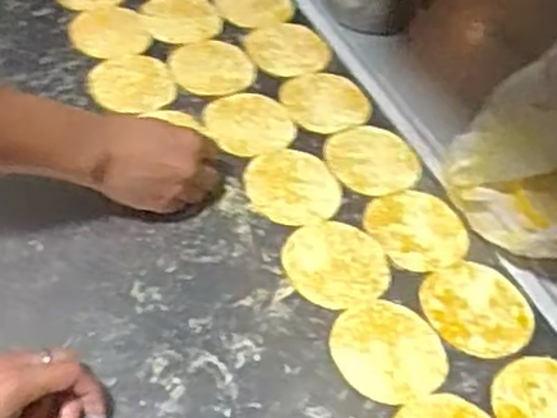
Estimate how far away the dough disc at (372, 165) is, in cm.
75.2
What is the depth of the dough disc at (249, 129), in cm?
77.7
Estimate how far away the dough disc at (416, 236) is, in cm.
69.6
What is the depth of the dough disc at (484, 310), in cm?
64.5
